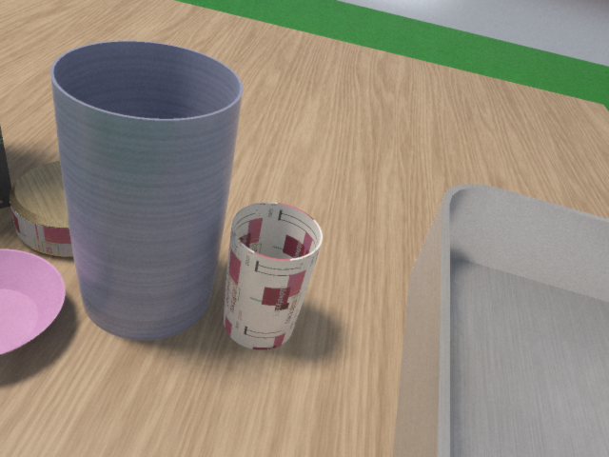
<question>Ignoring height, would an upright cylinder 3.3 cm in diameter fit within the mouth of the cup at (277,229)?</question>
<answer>Yes</answer>
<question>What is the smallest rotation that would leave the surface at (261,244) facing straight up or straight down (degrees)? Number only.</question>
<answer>88</answer>
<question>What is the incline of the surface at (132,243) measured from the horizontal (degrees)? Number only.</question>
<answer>89</answer>
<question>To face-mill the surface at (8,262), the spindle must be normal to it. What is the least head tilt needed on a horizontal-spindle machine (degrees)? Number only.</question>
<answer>38</answer>
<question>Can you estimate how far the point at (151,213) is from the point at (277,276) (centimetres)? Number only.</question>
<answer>8.0</answer>
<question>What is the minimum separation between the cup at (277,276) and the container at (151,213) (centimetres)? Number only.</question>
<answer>0.6</answer>
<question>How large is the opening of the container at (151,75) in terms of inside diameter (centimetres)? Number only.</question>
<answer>9.3</answer>
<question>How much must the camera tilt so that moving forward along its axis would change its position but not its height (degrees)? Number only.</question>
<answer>37</answer>
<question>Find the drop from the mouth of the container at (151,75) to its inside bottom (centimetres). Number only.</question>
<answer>15.9</answer>
